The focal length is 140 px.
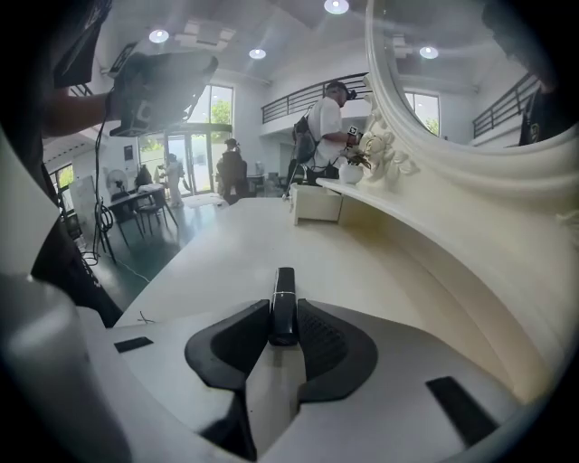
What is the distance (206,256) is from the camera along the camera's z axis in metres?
0.187

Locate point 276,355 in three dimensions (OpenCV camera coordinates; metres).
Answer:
(-0.010, 0.095, 0.082)

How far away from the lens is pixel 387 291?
13.4 cm

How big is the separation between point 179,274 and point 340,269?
214 mm

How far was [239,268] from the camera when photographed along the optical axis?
0.554ft

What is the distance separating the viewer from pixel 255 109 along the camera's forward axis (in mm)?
3807

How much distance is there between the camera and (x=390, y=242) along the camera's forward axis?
237 millimetres

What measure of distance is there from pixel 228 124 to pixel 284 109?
1896 millimetres

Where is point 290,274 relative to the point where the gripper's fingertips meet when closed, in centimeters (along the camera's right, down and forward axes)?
(0.9, -0.9, 2.7)

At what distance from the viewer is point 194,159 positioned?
3446 mm

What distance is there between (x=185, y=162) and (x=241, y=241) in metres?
4.831

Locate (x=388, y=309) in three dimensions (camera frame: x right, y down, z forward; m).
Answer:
(0.104, 0.083, 0.112)

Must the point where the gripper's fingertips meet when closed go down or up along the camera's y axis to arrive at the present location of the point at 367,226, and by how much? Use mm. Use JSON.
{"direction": "up", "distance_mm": 63}

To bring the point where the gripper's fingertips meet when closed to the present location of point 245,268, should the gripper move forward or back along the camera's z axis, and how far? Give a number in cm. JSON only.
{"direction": "forward", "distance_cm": 6.4}

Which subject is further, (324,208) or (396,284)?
(324,208)

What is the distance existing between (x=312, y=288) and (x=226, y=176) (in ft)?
6.670

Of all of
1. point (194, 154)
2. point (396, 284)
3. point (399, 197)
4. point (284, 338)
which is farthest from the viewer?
point (194, 154)

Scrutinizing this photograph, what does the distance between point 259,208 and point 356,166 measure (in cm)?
29.9

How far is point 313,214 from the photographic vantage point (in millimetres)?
303

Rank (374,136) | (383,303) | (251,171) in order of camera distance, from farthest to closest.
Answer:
(251,171) > (374,136) > (383,303)

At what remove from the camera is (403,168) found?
0.690 ft

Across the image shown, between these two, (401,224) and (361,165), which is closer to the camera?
(401,224)

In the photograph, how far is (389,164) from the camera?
245 millimetres

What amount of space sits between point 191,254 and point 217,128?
5.169 m

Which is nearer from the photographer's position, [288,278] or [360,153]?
[288,278]

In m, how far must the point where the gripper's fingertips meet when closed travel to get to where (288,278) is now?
0.023

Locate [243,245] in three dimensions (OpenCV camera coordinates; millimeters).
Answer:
(-75, 25, 219)
